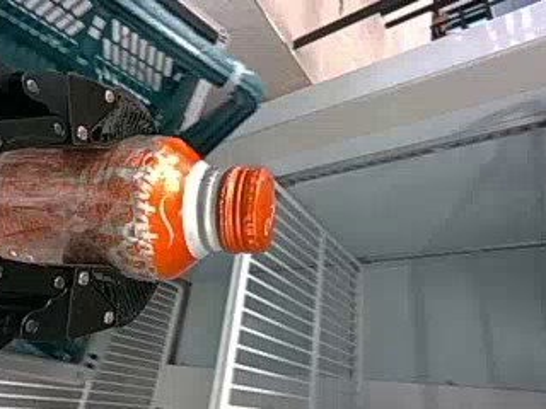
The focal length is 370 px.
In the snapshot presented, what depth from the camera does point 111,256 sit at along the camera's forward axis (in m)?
0.145

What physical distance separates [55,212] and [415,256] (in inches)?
22.59

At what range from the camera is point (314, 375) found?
17.32 inches

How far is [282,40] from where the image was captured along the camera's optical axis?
100.2 cm

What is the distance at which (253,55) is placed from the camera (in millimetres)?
1062

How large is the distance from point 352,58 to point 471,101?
1.230 metres

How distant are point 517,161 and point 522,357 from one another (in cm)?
30.3

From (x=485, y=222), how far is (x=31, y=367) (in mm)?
507

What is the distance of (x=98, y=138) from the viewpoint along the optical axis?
14.7 cm

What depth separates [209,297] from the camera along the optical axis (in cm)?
83.3

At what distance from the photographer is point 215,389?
316 mm

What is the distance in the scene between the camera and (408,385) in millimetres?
545

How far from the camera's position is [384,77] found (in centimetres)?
31.6

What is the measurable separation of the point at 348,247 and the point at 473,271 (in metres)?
0.196

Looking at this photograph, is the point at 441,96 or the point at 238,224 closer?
the point at 238,224

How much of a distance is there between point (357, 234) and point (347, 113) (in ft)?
0.873

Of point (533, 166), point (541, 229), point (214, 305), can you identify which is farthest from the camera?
point (214, 305)

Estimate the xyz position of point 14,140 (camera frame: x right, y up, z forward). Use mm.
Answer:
(-78, 19, 111)

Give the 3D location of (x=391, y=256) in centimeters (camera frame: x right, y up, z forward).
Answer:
(19.9, -8.7, 62.3)

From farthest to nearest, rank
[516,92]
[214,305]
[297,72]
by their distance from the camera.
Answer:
[297,72] → [214,305] → [516,92]

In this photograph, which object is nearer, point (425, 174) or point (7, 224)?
point (7, 224)

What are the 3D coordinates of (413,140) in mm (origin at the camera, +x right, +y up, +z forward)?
(137, 63, 360)

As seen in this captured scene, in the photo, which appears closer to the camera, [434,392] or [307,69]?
[434,392]
